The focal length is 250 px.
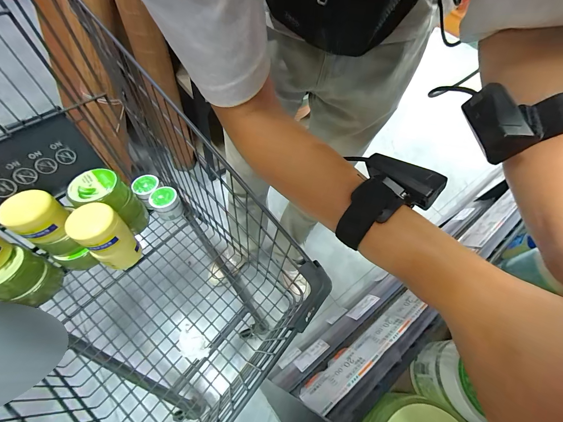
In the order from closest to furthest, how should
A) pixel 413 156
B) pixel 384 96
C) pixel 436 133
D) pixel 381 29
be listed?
1. pixel 381 29
2. pixel 384 96
3. pixel 436 133
4. pixel 413 156

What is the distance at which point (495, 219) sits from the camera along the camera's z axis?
408 mm

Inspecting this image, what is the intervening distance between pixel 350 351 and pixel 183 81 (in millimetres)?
961

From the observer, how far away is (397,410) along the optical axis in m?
0.203

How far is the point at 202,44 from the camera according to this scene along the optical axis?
19.2 cm

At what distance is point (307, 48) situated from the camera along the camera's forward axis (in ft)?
1.311

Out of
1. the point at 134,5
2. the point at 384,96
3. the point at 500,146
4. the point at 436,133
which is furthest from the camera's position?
the point at 436,133

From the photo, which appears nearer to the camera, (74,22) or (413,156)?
(74,22)

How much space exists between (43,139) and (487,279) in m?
0.694

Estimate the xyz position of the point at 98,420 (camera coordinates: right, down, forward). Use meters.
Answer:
(-0.303, 0.348, 0.411)

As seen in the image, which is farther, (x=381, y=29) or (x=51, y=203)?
(x=51, y=203)

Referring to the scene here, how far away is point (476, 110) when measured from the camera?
0.723 feet

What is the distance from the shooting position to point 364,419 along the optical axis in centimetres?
21.3

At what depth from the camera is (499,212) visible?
1.383 feet

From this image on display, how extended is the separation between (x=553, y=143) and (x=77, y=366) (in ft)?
2.417

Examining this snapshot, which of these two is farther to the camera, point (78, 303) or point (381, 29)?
point (78, 303)

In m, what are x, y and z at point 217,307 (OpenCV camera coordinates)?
(-0.136, 0.206, 0.528)

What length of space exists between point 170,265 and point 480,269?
57.3 centimetres

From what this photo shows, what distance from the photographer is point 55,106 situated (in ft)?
1.543

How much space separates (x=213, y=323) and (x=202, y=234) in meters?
0.223

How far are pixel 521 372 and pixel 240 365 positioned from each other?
1.413 feet

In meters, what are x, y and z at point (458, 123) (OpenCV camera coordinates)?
(0.677, -0.337, 0.947)

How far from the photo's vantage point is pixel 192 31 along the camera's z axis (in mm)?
186
